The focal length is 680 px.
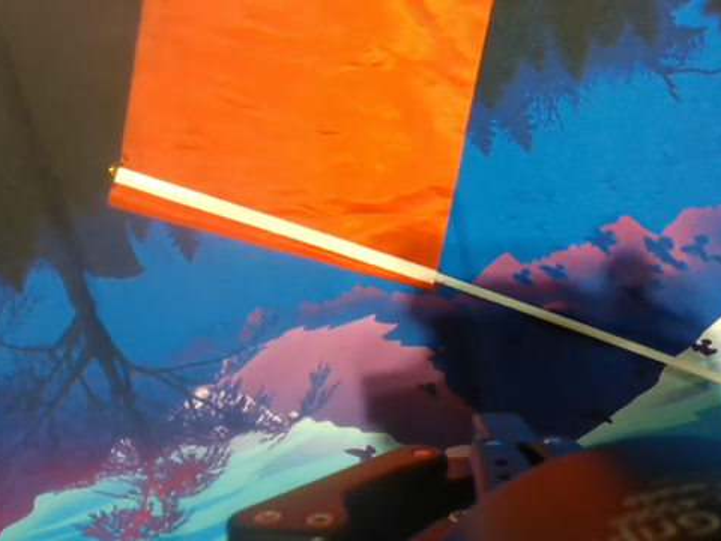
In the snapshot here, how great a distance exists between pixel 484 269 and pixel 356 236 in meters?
0.082

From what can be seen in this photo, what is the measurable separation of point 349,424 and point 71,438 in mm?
174

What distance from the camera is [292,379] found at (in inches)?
16.81

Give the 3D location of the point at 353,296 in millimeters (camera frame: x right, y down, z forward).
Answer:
(-4, 16, 420)

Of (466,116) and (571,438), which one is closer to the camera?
(466,116)

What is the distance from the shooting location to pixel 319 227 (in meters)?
0.414

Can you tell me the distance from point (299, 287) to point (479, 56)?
176 millimetres

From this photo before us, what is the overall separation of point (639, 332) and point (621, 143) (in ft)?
0.389

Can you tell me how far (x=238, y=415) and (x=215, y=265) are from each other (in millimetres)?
96

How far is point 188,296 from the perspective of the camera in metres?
0.421

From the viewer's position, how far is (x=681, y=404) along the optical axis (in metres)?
0.429

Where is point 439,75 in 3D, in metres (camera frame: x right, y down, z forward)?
(0.047, -0.115, 0.403)

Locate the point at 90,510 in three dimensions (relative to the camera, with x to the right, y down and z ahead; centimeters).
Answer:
(-17.2, 15.3, 44.1)

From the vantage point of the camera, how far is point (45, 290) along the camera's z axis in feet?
1.383

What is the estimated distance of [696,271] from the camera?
417mm

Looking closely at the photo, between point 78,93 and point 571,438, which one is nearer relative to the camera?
point 78,93

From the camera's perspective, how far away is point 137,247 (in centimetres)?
41.7

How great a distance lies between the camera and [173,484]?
1.436 feet

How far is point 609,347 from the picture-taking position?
1.392 feet

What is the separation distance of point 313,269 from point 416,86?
126 millimetres
